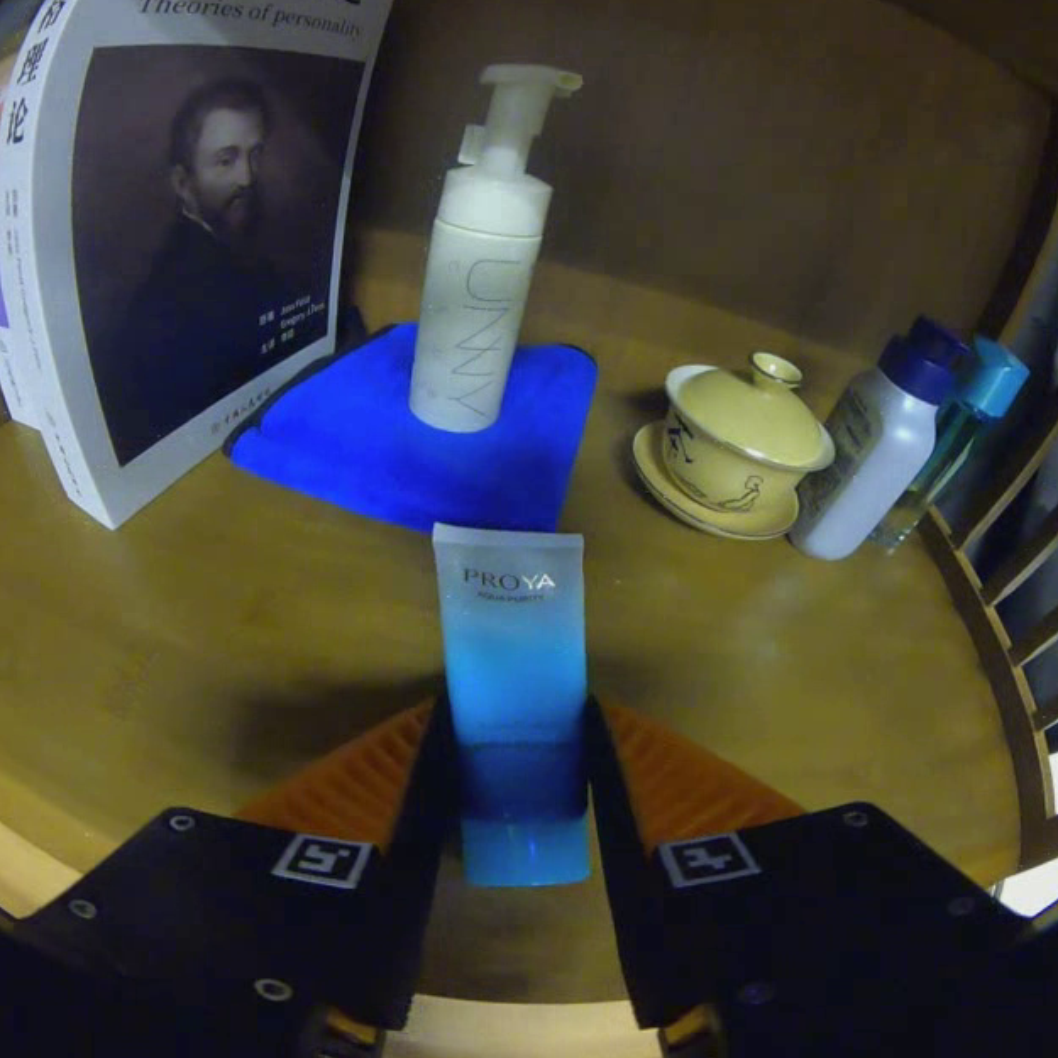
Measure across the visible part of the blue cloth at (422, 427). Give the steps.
Real size ≈ 13.3 cm
Opposite edges: (267, 406), (576, 449)
Apparent size = √((576 − 267)² + (449 − 406)²) = 312 px
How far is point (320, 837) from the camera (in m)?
0.065
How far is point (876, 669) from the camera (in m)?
0.180
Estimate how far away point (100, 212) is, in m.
0.106
